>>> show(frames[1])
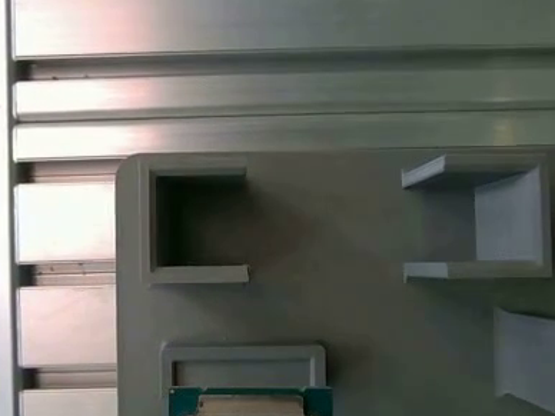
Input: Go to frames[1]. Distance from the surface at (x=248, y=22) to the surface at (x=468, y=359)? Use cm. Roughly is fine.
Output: roughly 15 cm
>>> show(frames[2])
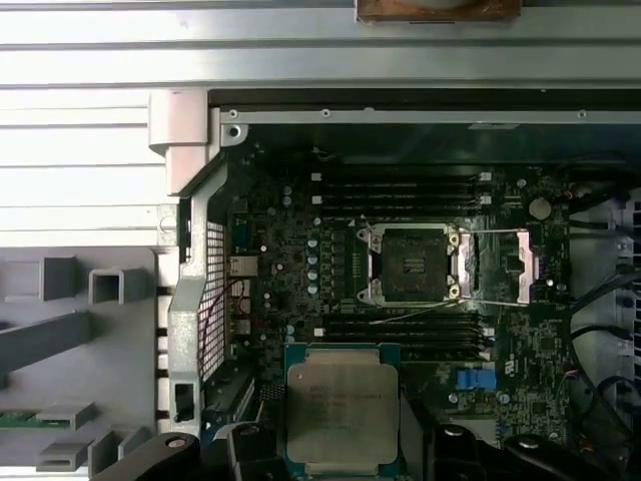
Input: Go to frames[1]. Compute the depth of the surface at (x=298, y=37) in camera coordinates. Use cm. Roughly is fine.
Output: It's 23 cm away.
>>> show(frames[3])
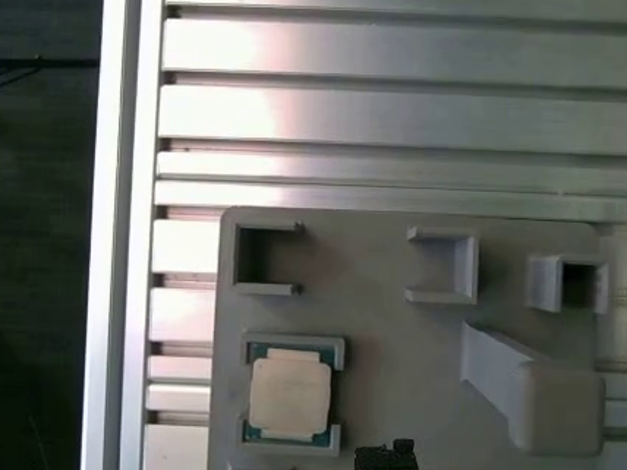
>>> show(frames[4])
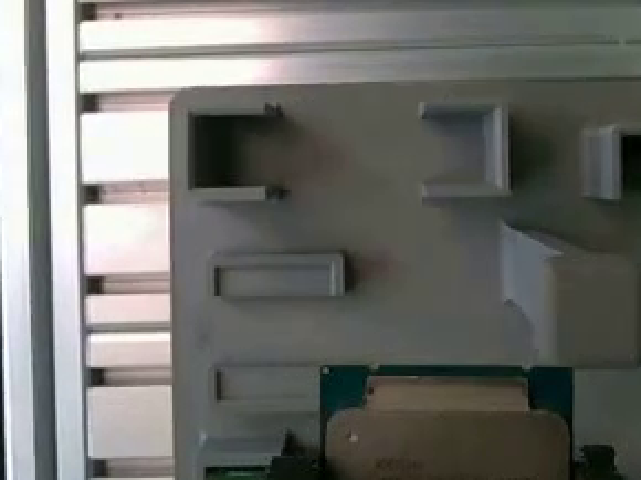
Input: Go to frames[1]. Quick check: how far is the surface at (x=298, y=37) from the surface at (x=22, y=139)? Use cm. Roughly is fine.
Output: roughly 11 cm
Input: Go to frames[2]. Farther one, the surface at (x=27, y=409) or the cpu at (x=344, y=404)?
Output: the surface at (x=27, y=409)
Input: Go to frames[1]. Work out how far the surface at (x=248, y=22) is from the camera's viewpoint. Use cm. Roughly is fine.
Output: Close to 23 cm.
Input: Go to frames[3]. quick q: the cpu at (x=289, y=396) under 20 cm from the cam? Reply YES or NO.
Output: NO
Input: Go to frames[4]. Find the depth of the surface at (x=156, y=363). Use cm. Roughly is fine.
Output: Depth: 40 cm.
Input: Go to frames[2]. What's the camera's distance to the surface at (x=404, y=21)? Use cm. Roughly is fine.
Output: Maybe 38 cm.
